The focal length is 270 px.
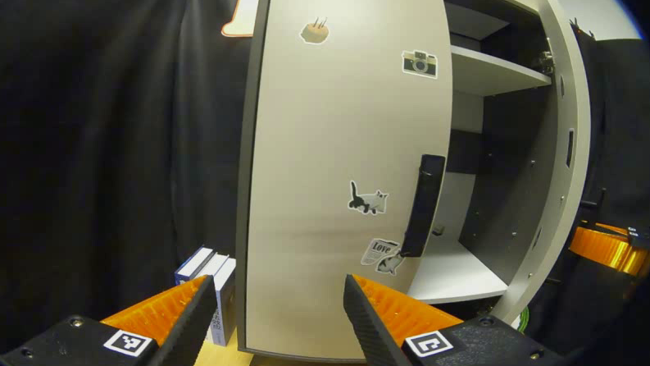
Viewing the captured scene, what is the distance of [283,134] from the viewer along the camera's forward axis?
1.006 feet

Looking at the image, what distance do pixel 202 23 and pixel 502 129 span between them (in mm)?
938

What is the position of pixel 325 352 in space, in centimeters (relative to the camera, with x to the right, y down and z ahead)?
(1.7, 37.4, 41.2)

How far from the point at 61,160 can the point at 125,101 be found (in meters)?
0.26

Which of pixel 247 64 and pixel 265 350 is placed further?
pixel 247 64

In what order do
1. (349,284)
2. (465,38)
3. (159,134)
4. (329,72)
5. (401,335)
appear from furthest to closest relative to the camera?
(159,134) → (465,38) → (329,72) → (349,284) → (401,335)

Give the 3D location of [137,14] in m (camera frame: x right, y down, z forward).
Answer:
(-0.470, -0.500, 0.412)

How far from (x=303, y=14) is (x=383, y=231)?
33.8cm

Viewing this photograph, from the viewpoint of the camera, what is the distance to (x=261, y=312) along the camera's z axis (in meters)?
0.38

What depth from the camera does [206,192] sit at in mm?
763

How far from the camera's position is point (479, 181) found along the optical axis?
1.920ft

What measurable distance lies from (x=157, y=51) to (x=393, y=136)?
2.374 ft

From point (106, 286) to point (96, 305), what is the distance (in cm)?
7.3

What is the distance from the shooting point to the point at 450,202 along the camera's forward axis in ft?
2.06

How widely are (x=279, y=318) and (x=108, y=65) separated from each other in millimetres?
700

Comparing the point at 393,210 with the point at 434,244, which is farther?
the point at 434,244

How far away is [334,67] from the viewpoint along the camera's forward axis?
288 mm

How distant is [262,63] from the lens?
0.28 m

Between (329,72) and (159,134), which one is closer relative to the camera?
(329,72)

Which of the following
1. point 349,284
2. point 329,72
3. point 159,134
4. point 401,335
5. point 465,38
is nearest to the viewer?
point 401,335

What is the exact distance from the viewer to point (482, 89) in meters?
0.47

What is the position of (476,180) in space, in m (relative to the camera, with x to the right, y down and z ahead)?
(0.395, 0.002, 0.600)

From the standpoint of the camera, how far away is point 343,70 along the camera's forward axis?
289 millimetres
